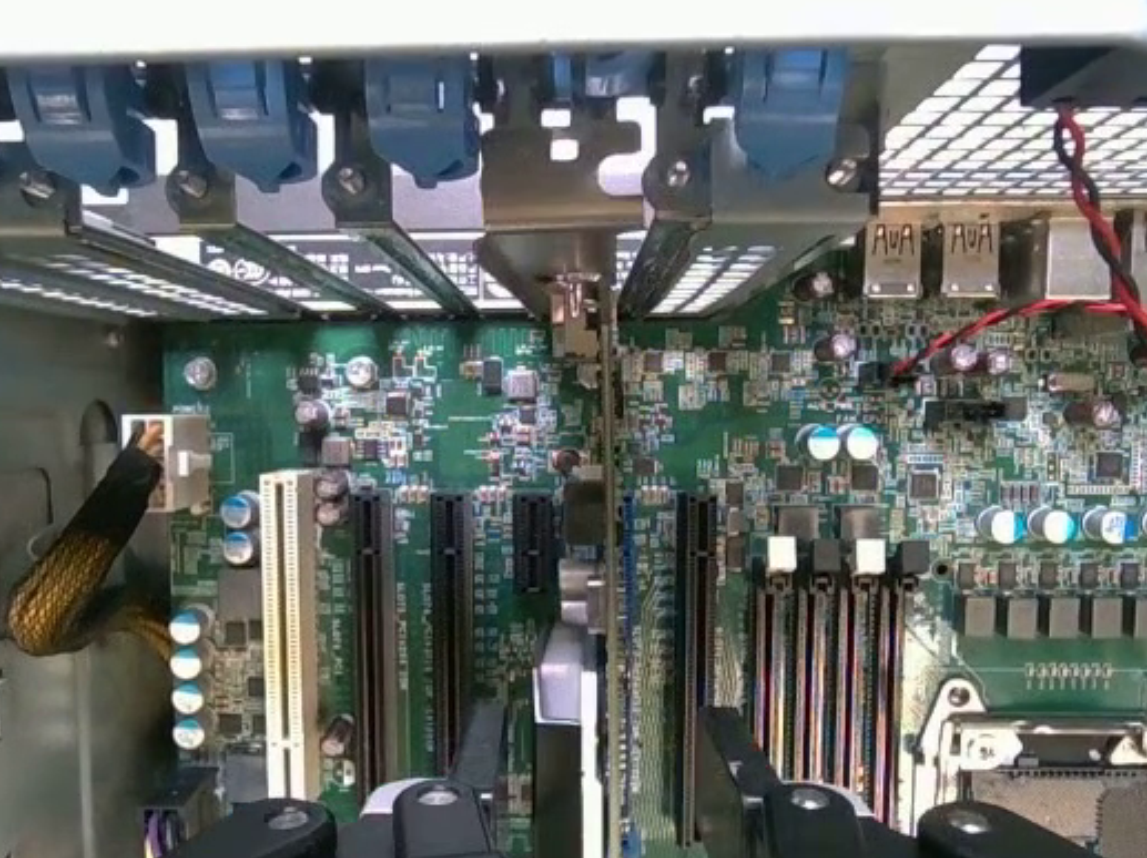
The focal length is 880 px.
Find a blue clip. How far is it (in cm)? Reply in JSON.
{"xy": [251, 107], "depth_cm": 9.6}
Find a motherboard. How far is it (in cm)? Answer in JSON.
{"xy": [957, 584], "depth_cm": 21.8}
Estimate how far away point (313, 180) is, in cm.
11.1
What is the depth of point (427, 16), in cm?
6.8
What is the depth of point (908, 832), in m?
0.222
